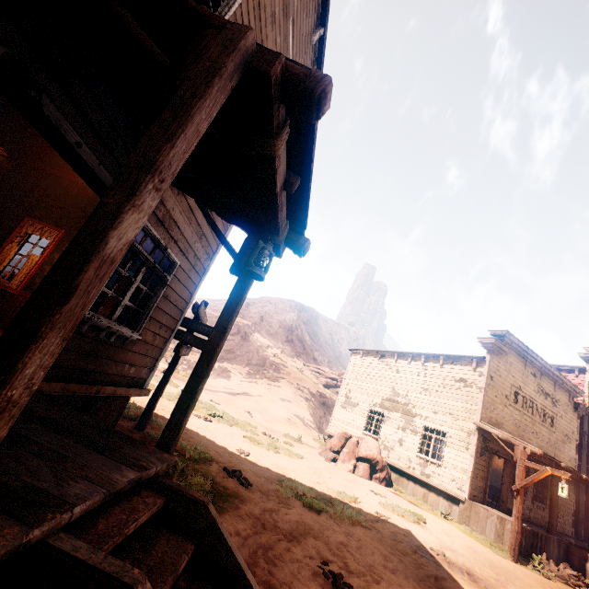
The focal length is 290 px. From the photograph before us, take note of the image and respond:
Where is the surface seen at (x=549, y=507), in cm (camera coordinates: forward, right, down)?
(1225, 1062, 886)

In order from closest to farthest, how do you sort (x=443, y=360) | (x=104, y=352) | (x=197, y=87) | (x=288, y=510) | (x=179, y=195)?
(x=197, y=87) < (x=104, y=352) < (x=179, y=195) < (x=288, y=510) < (x=443, y=360)

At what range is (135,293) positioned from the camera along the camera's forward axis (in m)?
6.50

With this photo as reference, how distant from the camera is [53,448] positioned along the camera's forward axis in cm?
201

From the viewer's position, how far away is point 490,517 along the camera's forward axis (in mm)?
11359

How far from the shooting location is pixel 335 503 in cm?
730

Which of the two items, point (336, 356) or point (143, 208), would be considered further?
point (336, 356)

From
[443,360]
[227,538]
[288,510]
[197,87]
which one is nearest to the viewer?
[197,87]

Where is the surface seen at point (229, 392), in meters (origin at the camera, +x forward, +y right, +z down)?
(26.58, -5.86, 8.85)

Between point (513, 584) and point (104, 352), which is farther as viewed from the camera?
point (513, 584)

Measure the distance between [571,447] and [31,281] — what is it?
1028 inches

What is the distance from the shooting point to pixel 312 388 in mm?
37062

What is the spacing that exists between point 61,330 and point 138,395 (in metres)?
5.18

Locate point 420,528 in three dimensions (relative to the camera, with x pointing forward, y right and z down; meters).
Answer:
(8.73, 3.73, 6.95)

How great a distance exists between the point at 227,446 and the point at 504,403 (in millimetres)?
13539

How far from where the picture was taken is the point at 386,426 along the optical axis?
56.3ft

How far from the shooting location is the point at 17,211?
23.5 feet

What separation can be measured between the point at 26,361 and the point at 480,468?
659 inches

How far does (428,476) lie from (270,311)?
50.2 metres

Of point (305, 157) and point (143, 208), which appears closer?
point (143, 208)

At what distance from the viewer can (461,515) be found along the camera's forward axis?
12.1 metres

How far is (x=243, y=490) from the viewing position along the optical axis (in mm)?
5746

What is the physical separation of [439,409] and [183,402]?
1546cm
